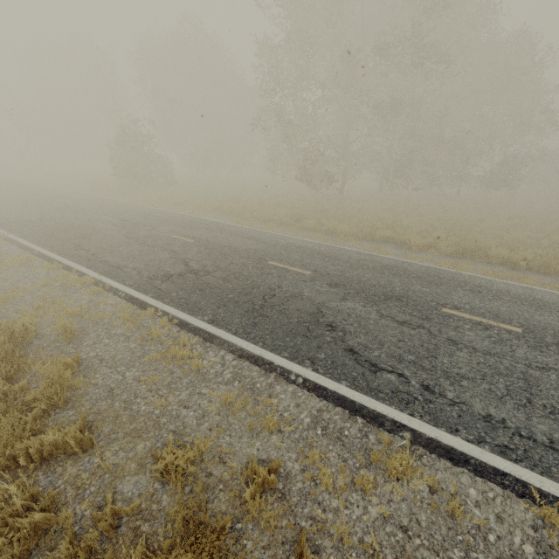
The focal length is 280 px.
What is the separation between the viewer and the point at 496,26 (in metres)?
21.0

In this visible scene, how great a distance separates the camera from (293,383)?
457 cm

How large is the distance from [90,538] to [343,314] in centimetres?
513

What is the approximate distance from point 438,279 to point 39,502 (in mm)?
9482

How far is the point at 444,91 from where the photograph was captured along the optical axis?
26.2 meters

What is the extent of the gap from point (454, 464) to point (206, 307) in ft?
16.7

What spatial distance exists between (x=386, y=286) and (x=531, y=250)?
27.3ft

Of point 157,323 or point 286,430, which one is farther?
point 157,323

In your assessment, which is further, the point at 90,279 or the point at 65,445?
the point at 90,279

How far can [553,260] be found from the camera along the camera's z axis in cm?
993

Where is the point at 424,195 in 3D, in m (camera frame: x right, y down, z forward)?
(14.55, -8.43, 27.97)

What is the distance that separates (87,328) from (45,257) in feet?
16.6

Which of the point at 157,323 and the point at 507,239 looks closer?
the point at 157,323

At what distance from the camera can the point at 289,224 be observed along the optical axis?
48.6 ft

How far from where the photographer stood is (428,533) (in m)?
2.86

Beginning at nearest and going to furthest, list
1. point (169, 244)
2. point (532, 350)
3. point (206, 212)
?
point (532, 350) < point (169, 244) < point (206, 212)

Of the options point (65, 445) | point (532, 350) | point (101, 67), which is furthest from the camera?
point (101, 67)

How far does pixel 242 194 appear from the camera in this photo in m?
22.4

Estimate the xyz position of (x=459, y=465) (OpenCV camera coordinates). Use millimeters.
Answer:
(2222, 2297, 3443)

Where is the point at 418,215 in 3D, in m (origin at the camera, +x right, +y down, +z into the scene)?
(9.24, -4.26, 18.55)

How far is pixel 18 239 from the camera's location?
10.3 meters
